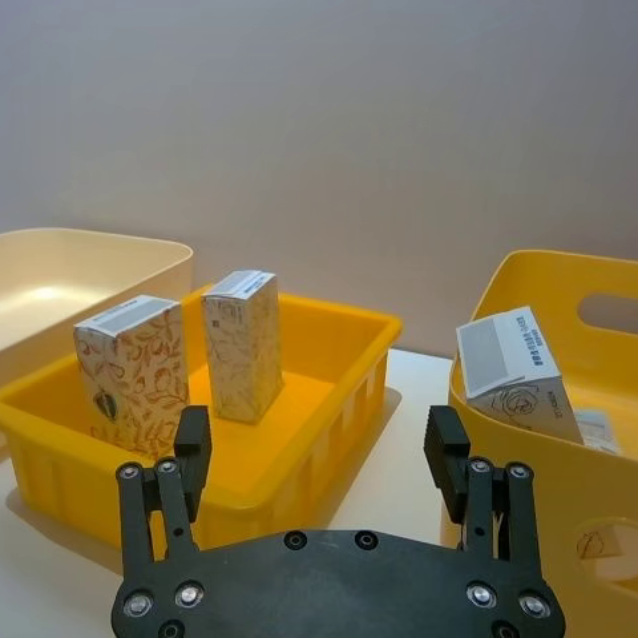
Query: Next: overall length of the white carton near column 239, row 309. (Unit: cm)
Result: 11.1
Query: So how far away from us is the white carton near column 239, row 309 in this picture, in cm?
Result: 35.3
